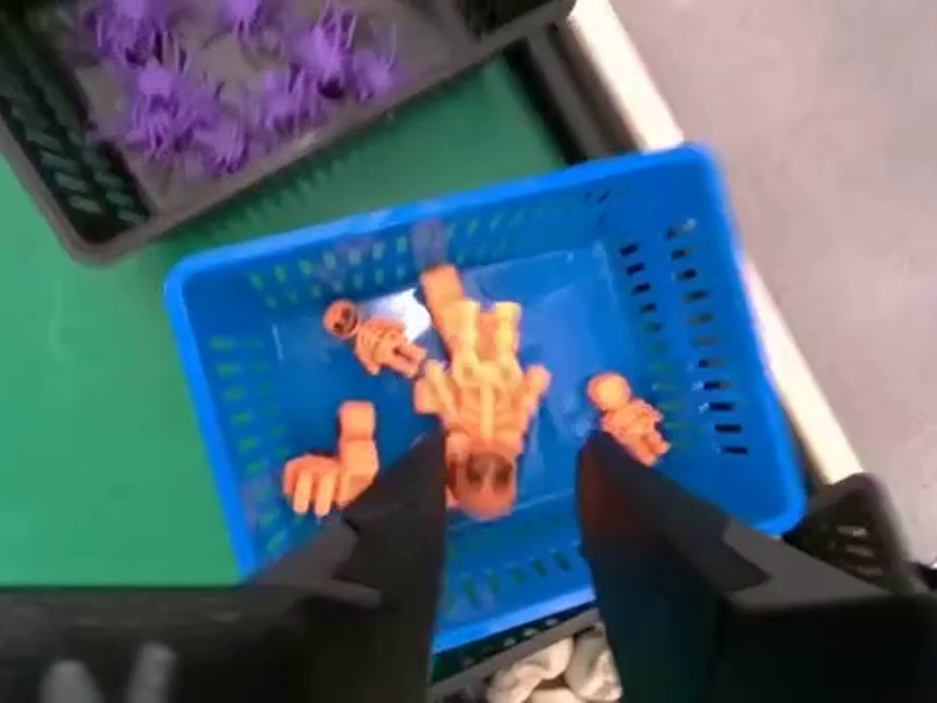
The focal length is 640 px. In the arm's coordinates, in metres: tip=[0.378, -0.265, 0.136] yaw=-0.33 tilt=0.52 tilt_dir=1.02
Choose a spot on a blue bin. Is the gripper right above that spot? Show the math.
Blue bin: at (713, 352)
Where the gripper would land: (440, 456)
Offset right in the picture ≈ 0.080 m
Offset up in the picture ≈ 0.032 m
Picture right, in the arm's axes = (cos(yaw), sin(yaw)) = (cos(-0.33), sin(-0.33)) = (0.946, -0.324)
Picture up, in the arm's axes = (-sin(yaw), cos(yaw)) = (0.324, 0.946)
Move = offset right * picture right + offset up * picture up = 0.080 * (0.946, -0.324) + 0.032 * (0.324, 0.946) = (0.086, 0.004) m
New position = tip + move = (0.378, -0.265) + (0.086, 0.004) = (0.464, -0.261) m
Length of the move = sqrt(0.086^2 + 0.004^2) = 0.086 m
Lined up (within 0.02 m)? 0.086 >= 0.02, so no
